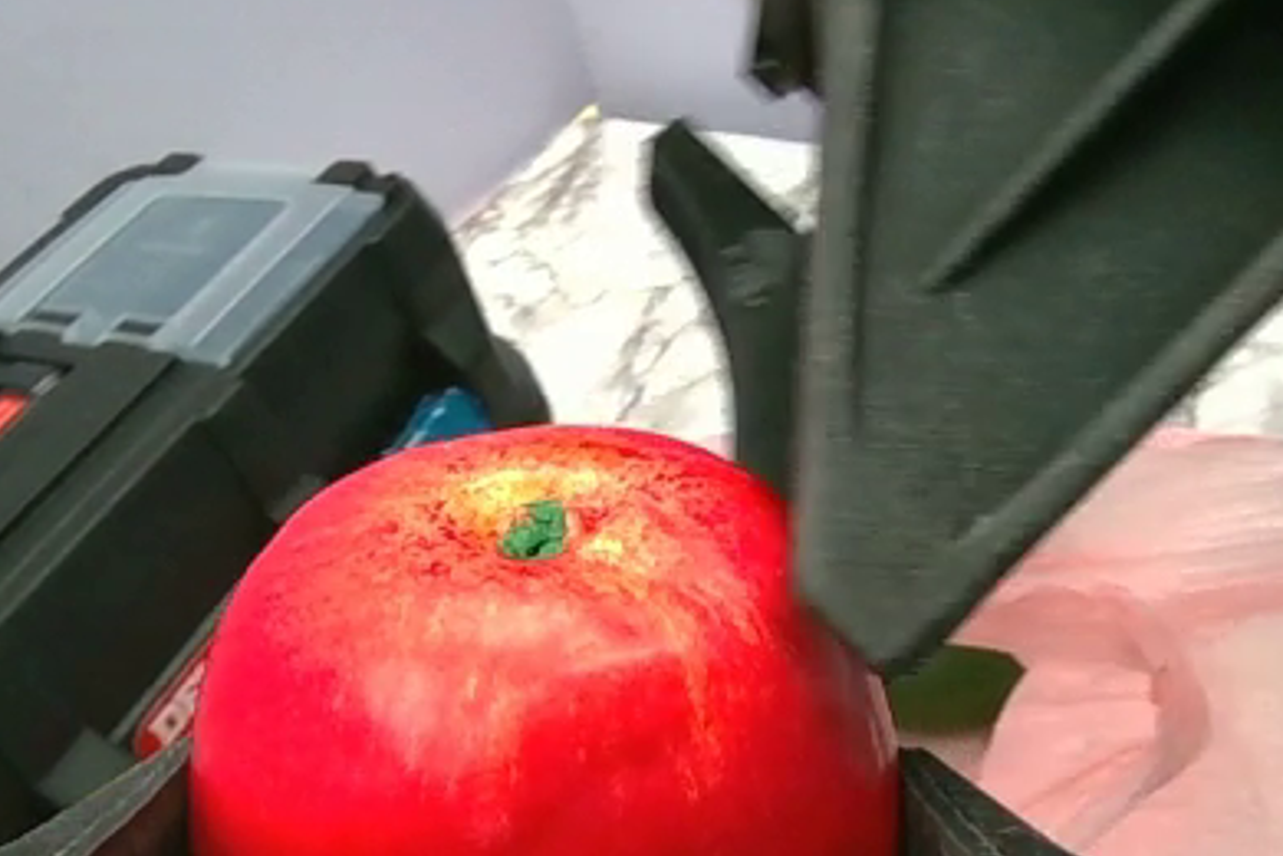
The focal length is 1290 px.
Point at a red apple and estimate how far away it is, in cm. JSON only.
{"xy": [547, 778], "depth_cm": 10.5}
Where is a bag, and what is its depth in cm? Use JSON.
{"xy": [1199, 735], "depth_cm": 39.1}
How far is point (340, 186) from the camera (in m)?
0.493
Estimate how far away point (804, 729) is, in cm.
11.4
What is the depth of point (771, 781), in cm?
11.1
